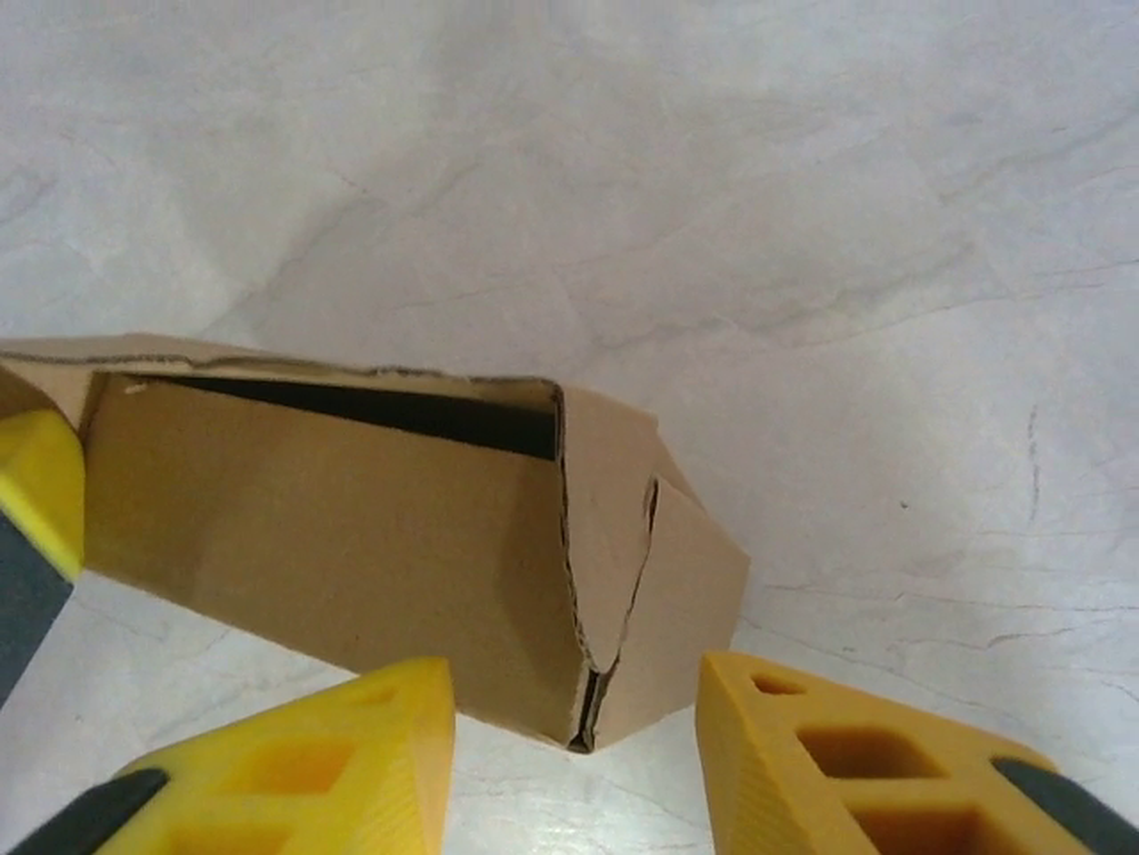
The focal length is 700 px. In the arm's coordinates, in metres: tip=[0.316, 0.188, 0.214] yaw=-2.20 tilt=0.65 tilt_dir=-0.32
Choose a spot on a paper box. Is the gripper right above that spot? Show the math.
Paper box: at (356, 535)
Going straight down, the gripper lands at: (612, 655)
Gap right in the image ≈ -0.054 m
Gap up in the image ≈ 0.021 m
Image right, in the arm's axes = (cos(yaw), sin(yaw)) = (cos(-2.20), sin(-2.20)) = (-0.589, -0.808)
Image up, in the arm's axes = (-sin(yaw), cos(yaw)) = (0.808, -0.589)
Move = gap right × image right + gap up × image up = -0.054 × (-0.589, -0.808) + 0.021 × (0.808, -0.589) = (0.049, 0.031) m
New position = tip + move = (0.316, 0.188) + (0.049, 0.031) = (0.365, 0.219) m
Distance to move = √(0.049² + 0.031²) = 0.058 m
Lined up (within 0.02 m)? 0.058 ≥ 0.02, so no
